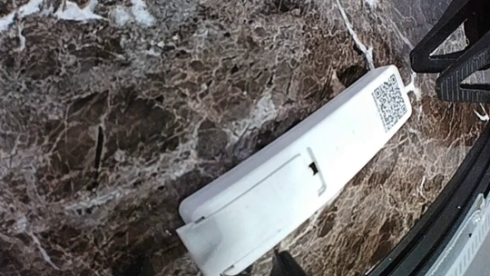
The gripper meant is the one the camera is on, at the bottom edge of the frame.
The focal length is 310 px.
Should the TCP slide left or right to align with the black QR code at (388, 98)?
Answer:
Right
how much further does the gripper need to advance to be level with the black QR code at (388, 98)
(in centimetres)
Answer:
8.2 cm
